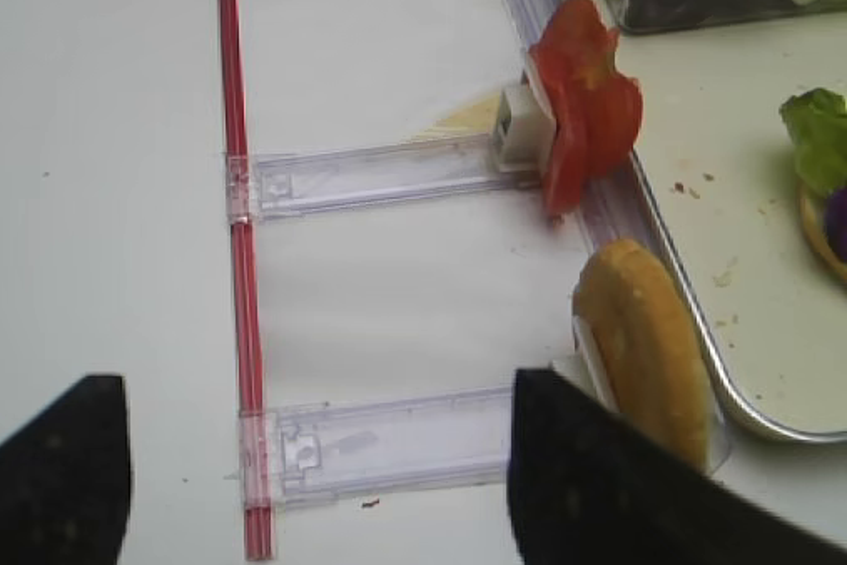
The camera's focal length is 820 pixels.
**Is the tray stand tomato slices at pixel (585,102) positioned less than 130 millimetres from the arm's fingertips? Return a boolean.**
false

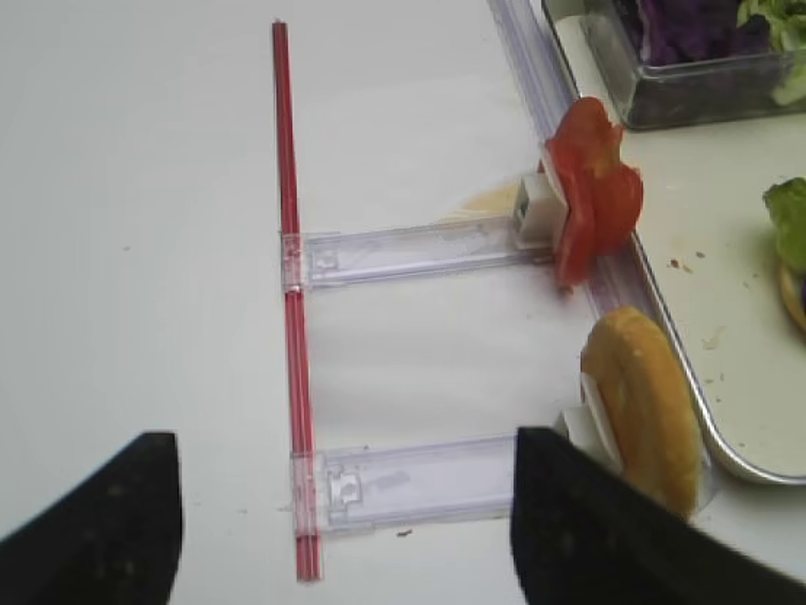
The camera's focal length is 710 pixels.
**Is the pale bun at pixel (645,407) positioned less than 100 millimetres from the arm's fingertips? Return a boolean.**
false

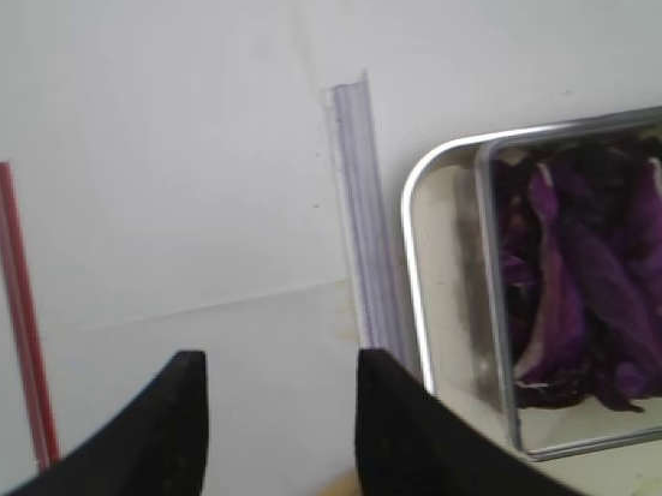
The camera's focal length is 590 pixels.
**Is the red strip at pixel (21,308) positioned less than 130 millimetres from the arm's fingertips? Return a boolean.**
false

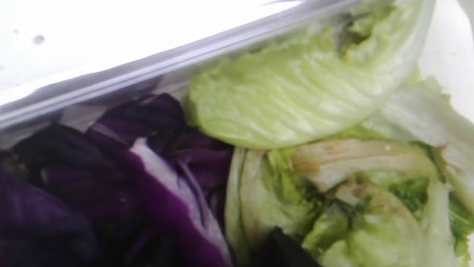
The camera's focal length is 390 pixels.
**Is the cabbage at pixel (170,208) positioned less than 10 millimetres from the arm's fingertips? Return a boolean.**
false

